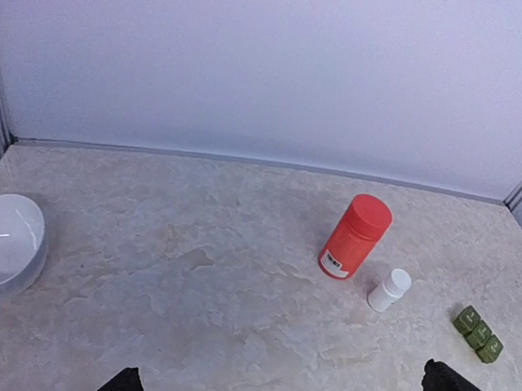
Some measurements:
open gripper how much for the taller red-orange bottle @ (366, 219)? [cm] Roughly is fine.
~5 centimetres
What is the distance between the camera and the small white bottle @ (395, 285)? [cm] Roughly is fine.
~36 centimetres
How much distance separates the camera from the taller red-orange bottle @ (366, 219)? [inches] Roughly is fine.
~14 inches
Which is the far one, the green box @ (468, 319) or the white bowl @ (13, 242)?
the green box
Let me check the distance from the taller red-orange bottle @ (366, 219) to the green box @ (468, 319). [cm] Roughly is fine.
~23 centimetres
